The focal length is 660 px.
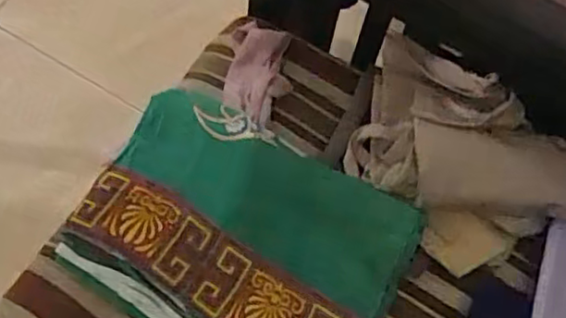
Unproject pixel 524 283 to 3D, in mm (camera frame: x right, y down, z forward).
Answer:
(231, 118, 647)

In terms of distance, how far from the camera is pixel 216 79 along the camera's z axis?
73.3 centimetres

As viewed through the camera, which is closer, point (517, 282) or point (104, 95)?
point (517, 282)

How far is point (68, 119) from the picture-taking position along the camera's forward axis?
1217mm

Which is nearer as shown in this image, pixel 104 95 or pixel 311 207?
pixel 311 207

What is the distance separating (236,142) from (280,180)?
60 mm

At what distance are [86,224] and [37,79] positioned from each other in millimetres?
663

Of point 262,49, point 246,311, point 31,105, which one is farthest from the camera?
point 31,105

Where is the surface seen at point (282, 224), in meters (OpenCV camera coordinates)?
(-0.001, 0.064, 0.652)

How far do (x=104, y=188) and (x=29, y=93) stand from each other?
0.627 m

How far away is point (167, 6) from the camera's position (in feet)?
4.483

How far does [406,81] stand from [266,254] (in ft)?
0.710

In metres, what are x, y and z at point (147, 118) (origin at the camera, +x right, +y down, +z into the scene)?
(-0.139, -0.041, 0.666)

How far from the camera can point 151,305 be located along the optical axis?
1.997 feet

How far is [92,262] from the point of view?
0.610 metres

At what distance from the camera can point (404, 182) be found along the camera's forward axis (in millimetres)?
640

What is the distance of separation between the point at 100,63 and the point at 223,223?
0.741 m

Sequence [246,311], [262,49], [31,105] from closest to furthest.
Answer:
[246,311], [262,49], [31,105]

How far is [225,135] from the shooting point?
2.170ft

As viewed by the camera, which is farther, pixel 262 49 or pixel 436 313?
pixel 262 49

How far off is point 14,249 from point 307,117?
2.145 feet

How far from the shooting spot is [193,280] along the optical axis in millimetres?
619

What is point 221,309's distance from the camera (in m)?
0.613
